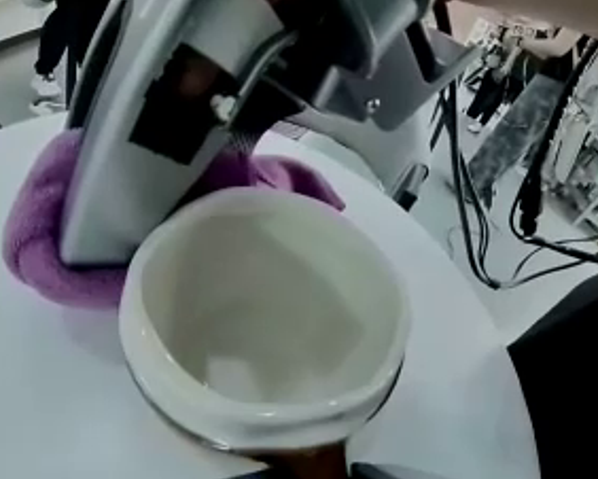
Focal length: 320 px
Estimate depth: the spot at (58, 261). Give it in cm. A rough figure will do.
10
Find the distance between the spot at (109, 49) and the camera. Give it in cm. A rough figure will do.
11
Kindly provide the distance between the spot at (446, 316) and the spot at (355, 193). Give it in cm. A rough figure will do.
13
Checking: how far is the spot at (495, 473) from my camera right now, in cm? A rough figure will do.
13
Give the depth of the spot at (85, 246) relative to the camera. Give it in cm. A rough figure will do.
10
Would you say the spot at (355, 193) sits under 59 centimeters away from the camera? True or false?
true
